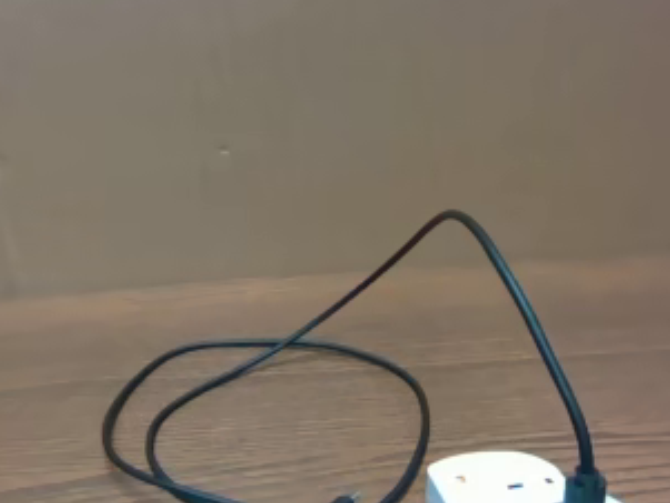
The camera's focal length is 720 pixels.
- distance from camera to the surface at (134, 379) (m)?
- About 0.469m.
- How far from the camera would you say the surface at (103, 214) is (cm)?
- About 59.5cm.
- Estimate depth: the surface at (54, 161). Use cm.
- About 57.4cm.
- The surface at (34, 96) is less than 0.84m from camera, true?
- Yes.
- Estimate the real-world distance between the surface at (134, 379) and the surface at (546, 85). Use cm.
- About 40.3cm.
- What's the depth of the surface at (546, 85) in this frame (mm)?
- About 620mm.
